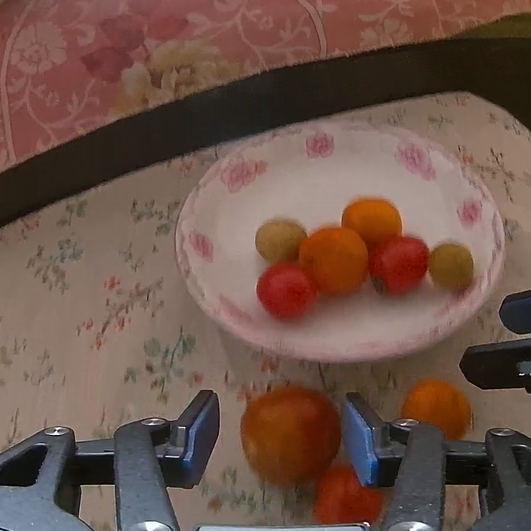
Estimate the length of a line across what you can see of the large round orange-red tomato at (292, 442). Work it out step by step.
Actual size ~ 4.2 cm
Endpoints: (282, 386), (301, 485)
Apparent size = sqrt((301 - 282)**2 + (485 - 386)**2) = 101 px
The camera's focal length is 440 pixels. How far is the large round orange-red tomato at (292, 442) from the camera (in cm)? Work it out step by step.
Depth = focal length * actual size / apparent size = 440 * 4.2 / 101 = 18.3 cm
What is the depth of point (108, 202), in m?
0.316
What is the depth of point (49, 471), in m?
0.072
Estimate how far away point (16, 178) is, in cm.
28.9
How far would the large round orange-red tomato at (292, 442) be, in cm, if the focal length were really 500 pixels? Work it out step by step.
Depth = focal length * actual size / apparent size = 500 * 4.2 / 101 = 20.8 cm
